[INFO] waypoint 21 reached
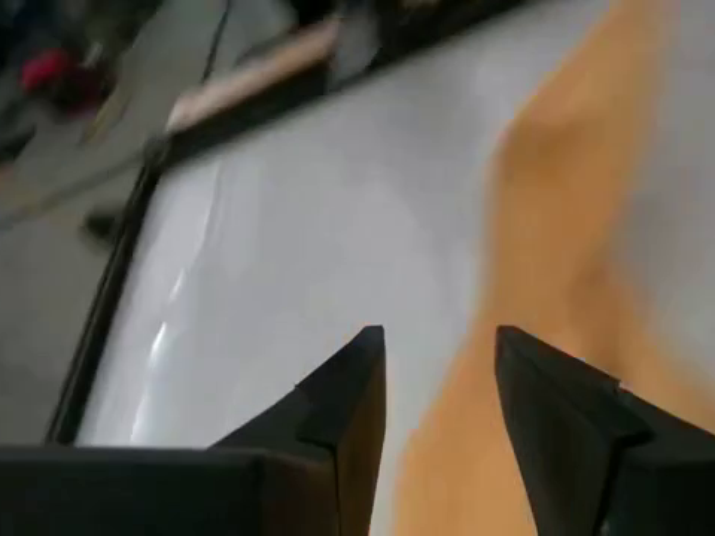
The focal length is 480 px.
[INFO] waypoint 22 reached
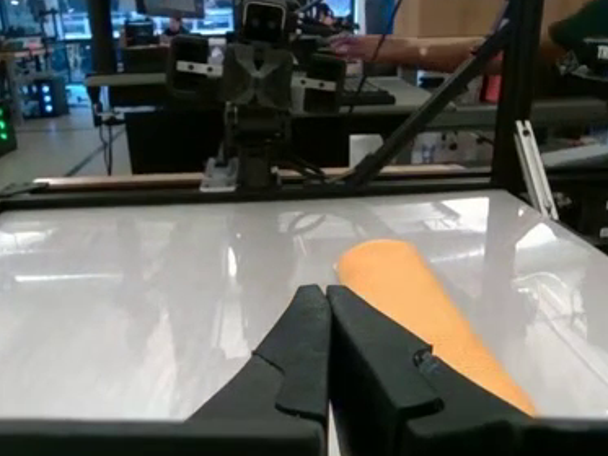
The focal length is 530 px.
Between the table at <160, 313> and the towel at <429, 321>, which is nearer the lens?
towel
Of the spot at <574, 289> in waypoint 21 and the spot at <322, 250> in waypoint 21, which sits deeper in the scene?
spot at <322, 250> in waypoint 21
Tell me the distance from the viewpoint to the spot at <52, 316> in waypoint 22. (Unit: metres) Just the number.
0.498
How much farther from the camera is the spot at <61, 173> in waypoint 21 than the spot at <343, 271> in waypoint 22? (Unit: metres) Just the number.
2.857
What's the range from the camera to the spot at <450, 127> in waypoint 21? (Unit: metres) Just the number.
0.441
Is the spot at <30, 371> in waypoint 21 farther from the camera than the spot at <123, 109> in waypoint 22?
Yep.
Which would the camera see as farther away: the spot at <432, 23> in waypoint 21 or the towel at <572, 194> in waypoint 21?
spot at <432, 23> in waypoint 21
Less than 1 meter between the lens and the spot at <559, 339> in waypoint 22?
Yep.
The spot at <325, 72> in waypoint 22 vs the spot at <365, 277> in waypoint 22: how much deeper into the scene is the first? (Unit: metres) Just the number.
0.136
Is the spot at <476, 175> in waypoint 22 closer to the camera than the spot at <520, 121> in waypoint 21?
Nope.
